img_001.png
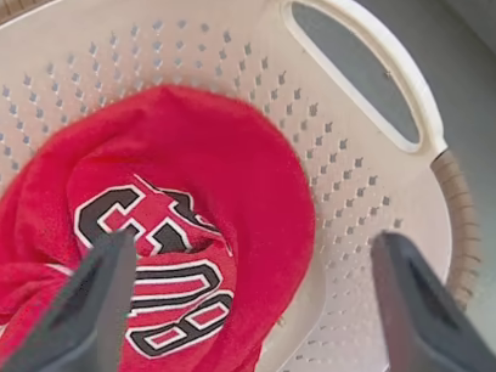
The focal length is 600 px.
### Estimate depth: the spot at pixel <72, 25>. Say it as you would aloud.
twenty-nine centimetres

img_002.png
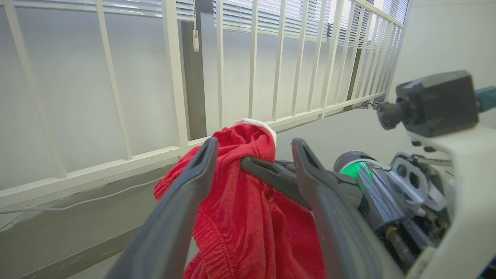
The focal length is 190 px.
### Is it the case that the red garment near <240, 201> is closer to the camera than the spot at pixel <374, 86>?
yes

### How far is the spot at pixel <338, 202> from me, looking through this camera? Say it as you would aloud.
seven centimetres

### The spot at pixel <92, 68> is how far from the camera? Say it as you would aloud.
seventy-three centimetres

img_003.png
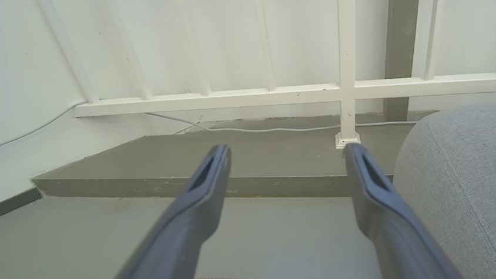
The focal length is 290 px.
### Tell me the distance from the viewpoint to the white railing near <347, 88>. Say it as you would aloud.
seventy-two centimetres

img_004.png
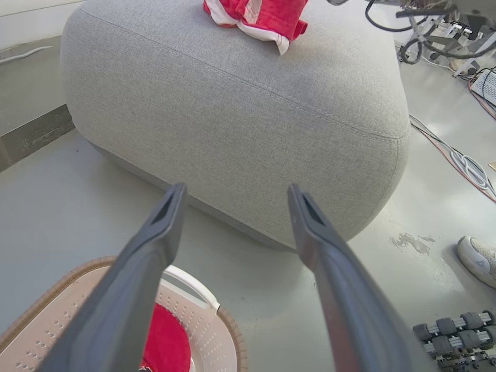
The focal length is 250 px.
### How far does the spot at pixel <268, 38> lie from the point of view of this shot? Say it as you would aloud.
thirty centimetres

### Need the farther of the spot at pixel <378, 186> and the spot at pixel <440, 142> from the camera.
the spot at pixel <440, 142>

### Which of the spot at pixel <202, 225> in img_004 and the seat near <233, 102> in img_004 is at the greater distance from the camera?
the spot at pixel <202, 225> in img_004

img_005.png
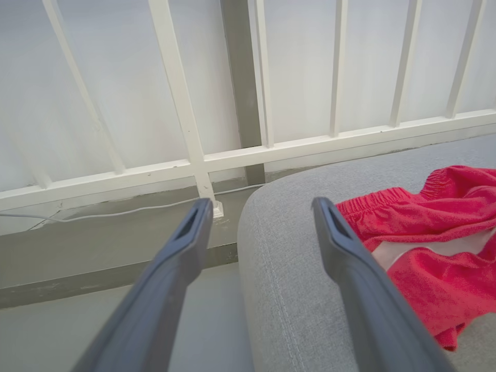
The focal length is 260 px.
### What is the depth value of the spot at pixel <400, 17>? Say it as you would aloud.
seventy-six centimetres

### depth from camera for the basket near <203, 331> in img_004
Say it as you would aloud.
thirty-two centimetres

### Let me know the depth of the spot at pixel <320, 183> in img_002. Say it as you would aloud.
eight centimetres

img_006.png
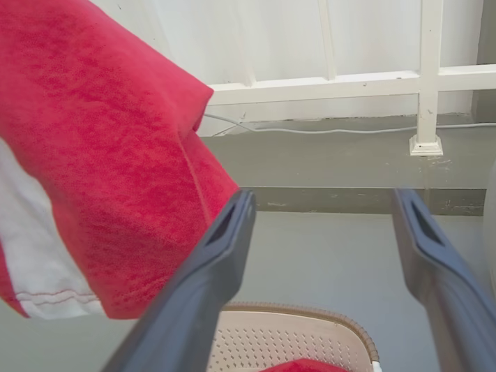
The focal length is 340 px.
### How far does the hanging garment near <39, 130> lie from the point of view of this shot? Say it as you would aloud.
thirteen centimetres

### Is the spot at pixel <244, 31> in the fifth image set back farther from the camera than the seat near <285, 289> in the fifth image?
yes

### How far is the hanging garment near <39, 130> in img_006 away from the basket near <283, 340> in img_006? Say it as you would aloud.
forty-three centimetres

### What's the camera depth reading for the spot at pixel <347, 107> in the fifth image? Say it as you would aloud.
ninety centimetres

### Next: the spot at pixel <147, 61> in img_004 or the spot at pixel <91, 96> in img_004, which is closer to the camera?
the spot at pixel <147, 61> in img_004

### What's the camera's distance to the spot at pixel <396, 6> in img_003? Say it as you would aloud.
seventy-five centimetres

